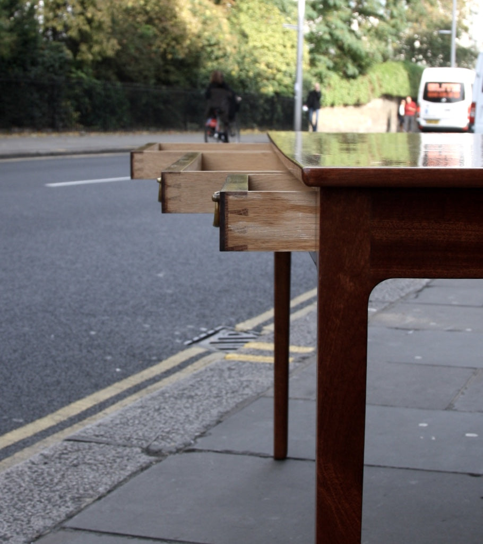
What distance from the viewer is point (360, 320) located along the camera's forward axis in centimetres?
137

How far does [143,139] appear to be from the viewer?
27.8m

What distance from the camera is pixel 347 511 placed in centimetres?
141

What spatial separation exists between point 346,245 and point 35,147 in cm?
2007

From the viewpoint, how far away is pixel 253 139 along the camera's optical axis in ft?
99.9

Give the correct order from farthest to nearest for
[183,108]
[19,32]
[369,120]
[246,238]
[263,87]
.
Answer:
[369,120] → [263,87] → [183,108] → [19,32] → [246,238]

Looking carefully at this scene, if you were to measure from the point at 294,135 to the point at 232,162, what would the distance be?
0.59 metres

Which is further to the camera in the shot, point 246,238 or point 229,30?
point 229,30

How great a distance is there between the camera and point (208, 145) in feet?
10.3

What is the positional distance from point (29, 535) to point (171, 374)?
187 cm

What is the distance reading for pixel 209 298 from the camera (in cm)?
596

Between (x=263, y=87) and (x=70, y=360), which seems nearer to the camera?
(x=70, y=360)

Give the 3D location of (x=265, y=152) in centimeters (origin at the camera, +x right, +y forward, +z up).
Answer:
(8, 288, 40)

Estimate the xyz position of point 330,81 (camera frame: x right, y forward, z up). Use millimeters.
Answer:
(4540, 44219, 9717)

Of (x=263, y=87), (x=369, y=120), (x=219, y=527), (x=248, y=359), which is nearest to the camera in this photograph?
(x=219, y=527)

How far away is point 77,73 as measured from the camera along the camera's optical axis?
95.4 feet

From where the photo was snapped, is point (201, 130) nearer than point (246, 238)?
No

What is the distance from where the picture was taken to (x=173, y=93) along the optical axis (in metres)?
32.8

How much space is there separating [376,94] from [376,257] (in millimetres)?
48185

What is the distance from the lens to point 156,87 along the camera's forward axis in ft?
106

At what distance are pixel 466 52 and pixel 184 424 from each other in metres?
71.0

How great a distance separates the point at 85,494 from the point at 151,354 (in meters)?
1.94

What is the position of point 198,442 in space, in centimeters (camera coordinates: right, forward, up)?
(-16, 320, -63)
